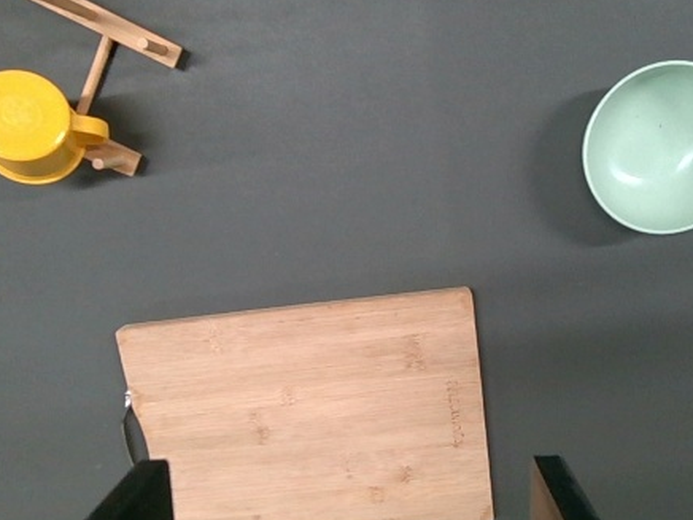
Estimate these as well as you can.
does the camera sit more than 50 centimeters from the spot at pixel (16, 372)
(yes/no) Yes.
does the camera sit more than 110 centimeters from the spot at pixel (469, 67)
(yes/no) No.
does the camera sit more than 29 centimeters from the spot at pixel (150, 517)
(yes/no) No.
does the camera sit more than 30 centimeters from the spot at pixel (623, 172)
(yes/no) Yes.
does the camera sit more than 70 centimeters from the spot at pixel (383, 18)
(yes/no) No.
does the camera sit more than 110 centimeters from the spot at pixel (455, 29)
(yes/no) No.
